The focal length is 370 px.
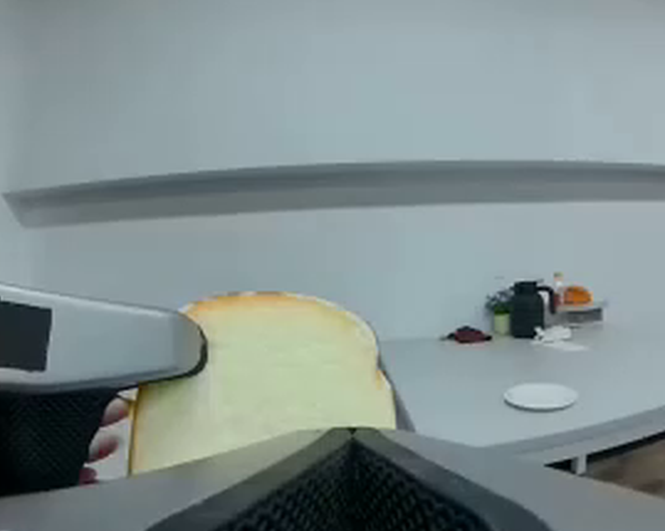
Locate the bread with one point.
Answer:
(270,379)

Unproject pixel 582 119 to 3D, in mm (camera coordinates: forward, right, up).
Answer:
(1381, 1111, 639)

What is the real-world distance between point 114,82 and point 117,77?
25 mm

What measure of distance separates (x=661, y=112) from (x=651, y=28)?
0.526 m

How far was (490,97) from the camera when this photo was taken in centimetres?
139.5

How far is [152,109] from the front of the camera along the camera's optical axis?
1.435 meters

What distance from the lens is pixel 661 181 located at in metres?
1.504

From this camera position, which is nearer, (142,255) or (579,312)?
(579,312)

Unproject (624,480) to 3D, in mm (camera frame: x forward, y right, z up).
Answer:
(1337, 1331, -1037)

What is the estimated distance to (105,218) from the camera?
1576mm

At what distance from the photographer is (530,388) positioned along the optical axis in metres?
0.757

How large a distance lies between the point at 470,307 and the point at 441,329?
0.525 ft

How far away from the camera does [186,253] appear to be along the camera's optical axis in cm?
156.3

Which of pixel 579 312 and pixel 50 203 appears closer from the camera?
pixel 579 312

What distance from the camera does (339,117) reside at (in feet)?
4.628

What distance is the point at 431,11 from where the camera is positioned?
1407 millimetres

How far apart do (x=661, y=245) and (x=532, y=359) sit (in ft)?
4.013
